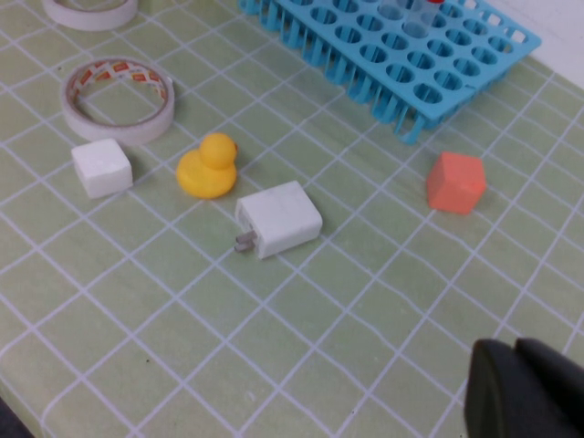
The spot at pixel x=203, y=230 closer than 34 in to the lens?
yes

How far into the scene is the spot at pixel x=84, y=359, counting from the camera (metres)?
Maybe 0.361 m.

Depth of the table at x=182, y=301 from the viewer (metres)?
0.396 m, roughly.

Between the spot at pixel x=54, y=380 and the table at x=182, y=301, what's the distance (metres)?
Estimated: 0.096 m.

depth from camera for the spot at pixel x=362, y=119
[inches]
21.2 in from the camera.

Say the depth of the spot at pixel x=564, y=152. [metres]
Estimated at 0.569 m.

